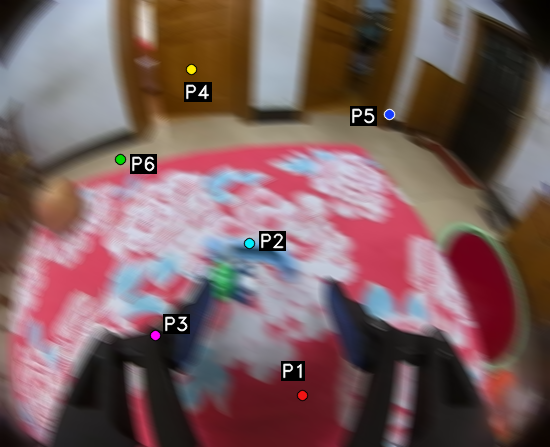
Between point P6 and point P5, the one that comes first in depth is point P6.
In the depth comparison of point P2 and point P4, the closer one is point P2.
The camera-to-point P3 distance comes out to 64 millimetres.
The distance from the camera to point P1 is 109 millimetres.
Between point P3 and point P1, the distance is 107 millimetres.
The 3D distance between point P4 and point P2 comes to 1871 millimetres.
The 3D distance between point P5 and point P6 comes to 2408 millimetres.
